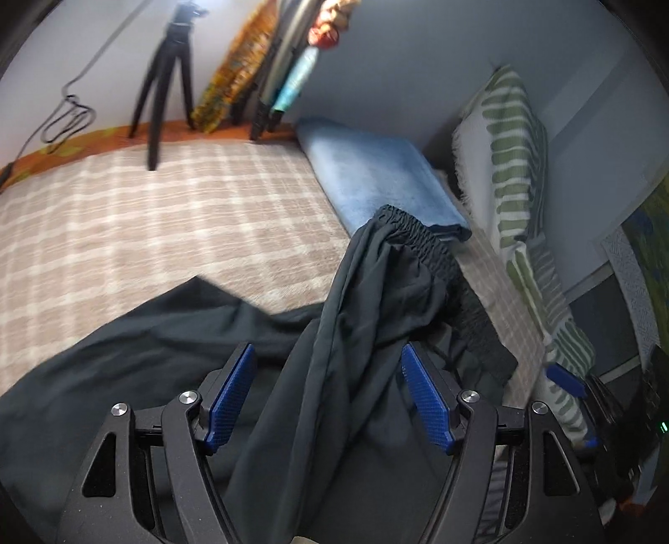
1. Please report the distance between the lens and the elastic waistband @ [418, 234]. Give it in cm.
about 26.5 centimeters
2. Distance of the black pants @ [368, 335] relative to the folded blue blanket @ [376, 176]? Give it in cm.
about 24.9 centimeters
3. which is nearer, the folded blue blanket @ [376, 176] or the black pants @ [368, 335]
the black pants
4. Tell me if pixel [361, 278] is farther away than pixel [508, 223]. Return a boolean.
false
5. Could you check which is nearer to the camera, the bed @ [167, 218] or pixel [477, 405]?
pixel [477, 405]
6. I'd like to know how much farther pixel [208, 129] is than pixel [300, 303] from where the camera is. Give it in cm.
about 7.3 centimeters
